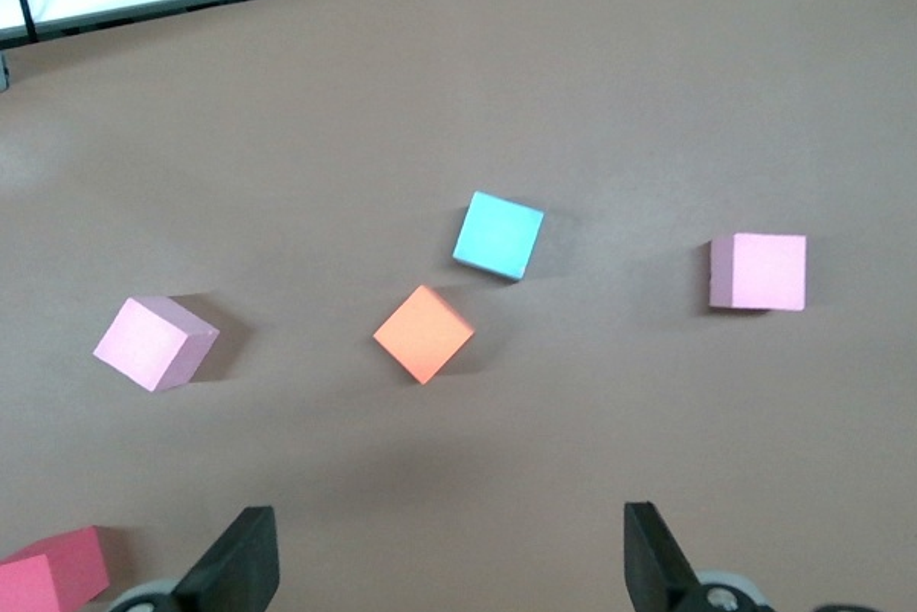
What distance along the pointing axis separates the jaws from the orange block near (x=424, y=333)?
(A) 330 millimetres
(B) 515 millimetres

(A)

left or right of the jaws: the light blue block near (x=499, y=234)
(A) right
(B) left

(A)

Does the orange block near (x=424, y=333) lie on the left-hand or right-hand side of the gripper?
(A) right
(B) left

(B)

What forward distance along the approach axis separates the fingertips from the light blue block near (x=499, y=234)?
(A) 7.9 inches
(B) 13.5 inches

(B)

